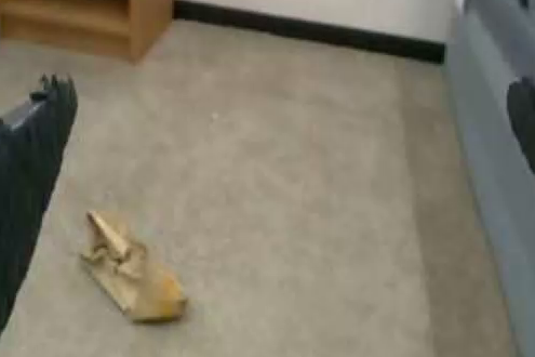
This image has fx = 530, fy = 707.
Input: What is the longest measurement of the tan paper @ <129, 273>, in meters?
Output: 0.160 m.
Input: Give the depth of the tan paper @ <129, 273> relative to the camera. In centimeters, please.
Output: 71.6 cm.
